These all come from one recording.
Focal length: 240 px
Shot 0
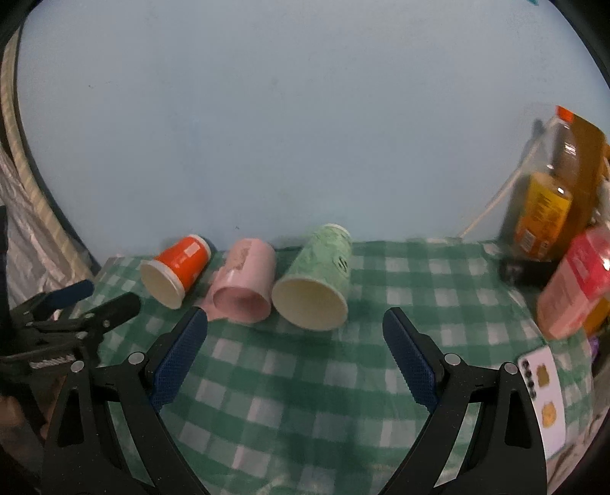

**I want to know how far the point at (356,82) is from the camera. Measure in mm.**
about 220 mm

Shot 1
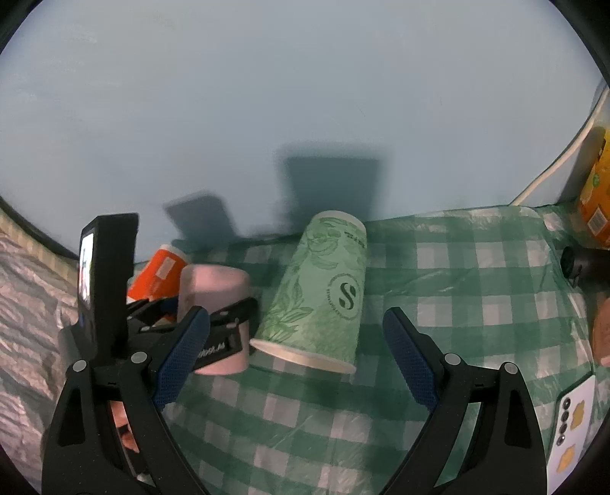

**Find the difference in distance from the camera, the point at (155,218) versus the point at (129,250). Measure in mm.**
about 168 mm

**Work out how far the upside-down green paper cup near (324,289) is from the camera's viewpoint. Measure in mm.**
about 163 mm

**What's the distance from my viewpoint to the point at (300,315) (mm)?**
about 152 mm

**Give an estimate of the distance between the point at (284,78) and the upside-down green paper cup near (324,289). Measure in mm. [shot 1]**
about 151 mm

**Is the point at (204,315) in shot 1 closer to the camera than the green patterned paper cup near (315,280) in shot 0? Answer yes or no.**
yes

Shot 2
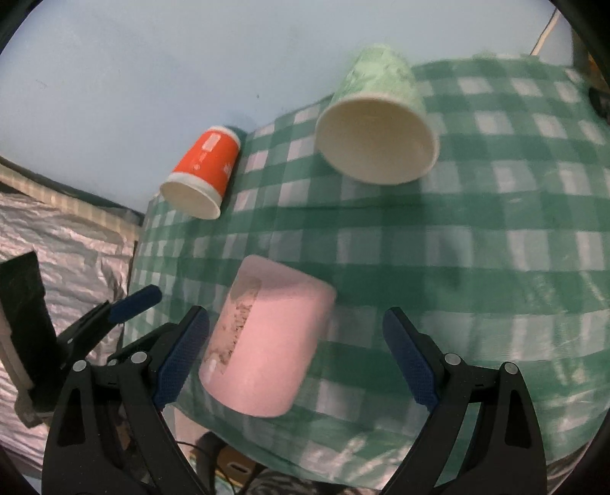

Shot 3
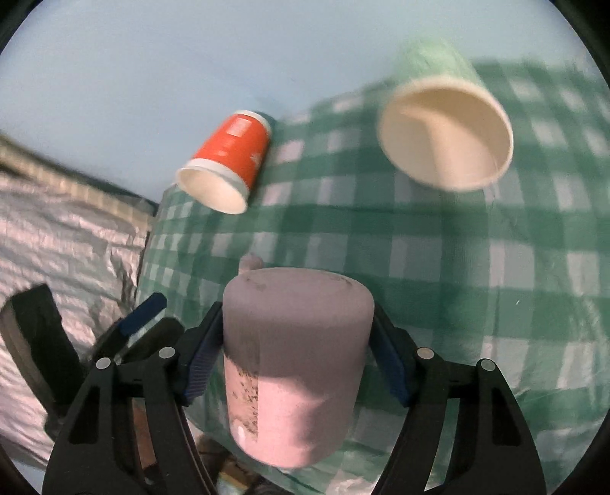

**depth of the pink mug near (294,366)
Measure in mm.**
about 76 mm

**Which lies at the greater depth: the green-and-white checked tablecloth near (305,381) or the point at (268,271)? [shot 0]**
the point at (268,271)

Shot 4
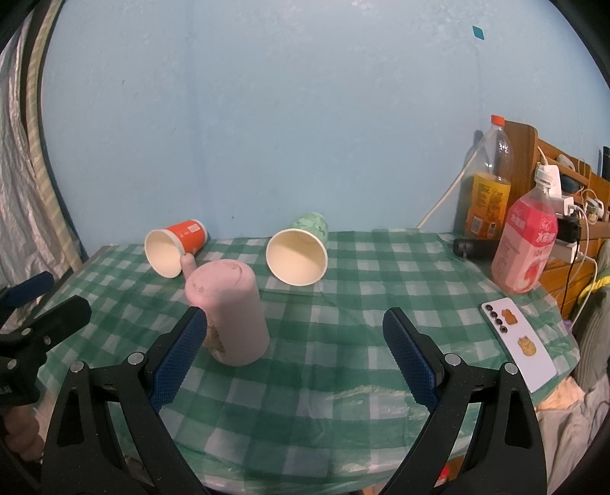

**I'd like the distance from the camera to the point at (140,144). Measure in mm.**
about 378 mm

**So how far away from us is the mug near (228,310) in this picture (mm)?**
about 187 mm

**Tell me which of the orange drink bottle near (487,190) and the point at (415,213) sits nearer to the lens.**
the orange drink bottle near (487,190)

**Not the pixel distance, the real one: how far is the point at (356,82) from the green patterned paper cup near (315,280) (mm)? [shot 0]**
about 231 mm

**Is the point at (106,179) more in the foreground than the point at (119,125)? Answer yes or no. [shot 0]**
no

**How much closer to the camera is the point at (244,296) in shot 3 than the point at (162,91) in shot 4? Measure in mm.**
232 mm

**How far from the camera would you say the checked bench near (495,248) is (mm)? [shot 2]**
about 117 mm

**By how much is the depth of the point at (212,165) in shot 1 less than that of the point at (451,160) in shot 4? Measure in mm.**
167 mm

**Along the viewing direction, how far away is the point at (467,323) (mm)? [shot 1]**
about 167 mm

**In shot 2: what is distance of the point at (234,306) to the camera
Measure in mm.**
about 134 mm

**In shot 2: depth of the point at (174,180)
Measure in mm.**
about 231 mm

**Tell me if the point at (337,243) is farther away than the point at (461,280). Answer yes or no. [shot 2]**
yes

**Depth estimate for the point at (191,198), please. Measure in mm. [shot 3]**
about 371 mm

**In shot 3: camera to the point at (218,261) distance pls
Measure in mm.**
about 264 mm

